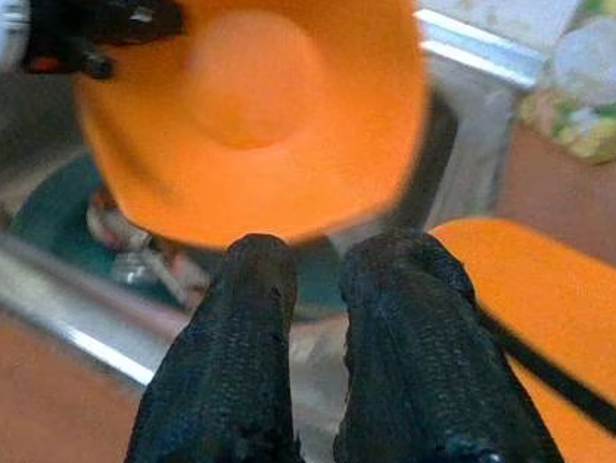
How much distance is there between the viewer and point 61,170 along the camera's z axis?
16.30 inches

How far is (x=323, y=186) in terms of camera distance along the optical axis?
37.3cm

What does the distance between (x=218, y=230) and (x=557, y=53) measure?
0.975 ft

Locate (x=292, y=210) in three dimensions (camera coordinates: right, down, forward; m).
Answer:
(-0.010, -0.013, 0.367)

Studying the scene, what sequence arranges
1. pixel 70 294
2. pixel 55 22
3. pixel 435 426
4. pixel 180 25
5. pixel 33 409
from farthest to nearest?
pixel 180 25 > pixel 55 22 > pixel 70 294 > pixel 33 409 > pixel 435 426

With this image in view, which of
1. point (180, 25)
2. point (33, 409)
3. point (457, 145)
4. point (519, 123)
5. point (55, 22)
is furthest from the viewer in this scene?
point (519, 123)

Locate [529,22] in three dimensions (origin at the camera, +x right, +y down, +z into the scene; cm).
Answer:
(20.8, -19.7, 56.0)

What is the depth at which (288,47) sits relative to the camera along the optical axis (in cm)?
37.7

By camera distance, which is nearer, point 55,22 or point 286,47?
point 55,22

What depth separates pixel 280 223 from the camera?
0.362m

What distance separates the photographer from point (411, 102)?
35.4cm

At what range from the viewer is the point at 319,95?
1.268 feet

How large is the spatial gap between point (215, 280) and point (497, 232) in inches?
9.63

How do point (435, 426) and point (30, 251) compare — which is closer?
point (435, 426)

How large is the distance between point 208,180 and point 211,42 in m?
0.089

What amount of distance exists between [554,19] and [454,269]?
1.781ft

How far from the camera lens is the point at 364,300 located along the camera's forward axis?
8.1 cm

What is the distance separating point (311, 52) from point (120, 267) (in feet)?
0.632

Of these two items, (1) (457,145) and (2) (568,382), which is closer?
(2) (568,382)

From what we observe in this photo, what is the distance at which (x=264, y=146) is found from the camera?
0.391m

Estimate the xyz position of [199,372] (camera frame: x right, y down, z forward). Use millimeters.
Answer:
(-12, 15, 65)

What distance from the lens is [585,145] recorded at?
0.458 metres
